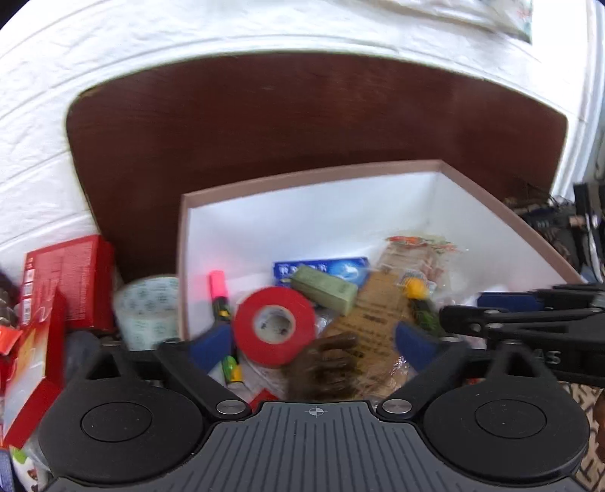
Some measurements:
Question: please estimate depth for the dark wooden board at (303, 125)
[1] 52.1 cm
[2] 26.8 cm
Answer: [2] 26.8 cm

Question: The olive box at (325, 290) is how far from the camera?
[1] 6.4 cm
[2] 3.2 cm
[3] 25.6 cm
[4] 12.8 cm
Answer: [3] 25.6 cm

Question: ok so the red tape roll at (273, 326) and the pink marker at (220, 298), which one is further away from the camera in this shot
[1] the red tape roll
[2] the pink marker
Answer: [2] the pink marker

